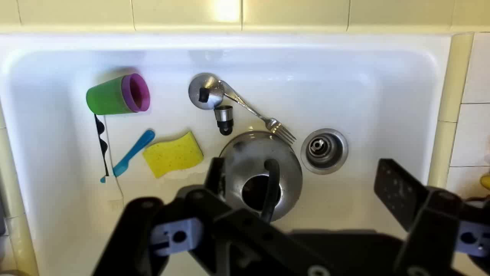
For grasp planning: is the width of the green cup at (107, 97) less than 10 centimeters?
A. No B. Yes
B. Yes
In the displayed image, does the steel kettle at (245, 153) lie down or up relative to the purple cup at (133, 93)?
A. up B. down
B. down
Which side of the image would the sink at (386, 69) move toward on its way to the purple cup at (133, 93), the left or the right?
A. right B. left
B. left
Imagine someone sliding the steel kettle at (245, 153) over to the green cup at (107, 97). Right or left, in the image?
A. right B. left
B. left
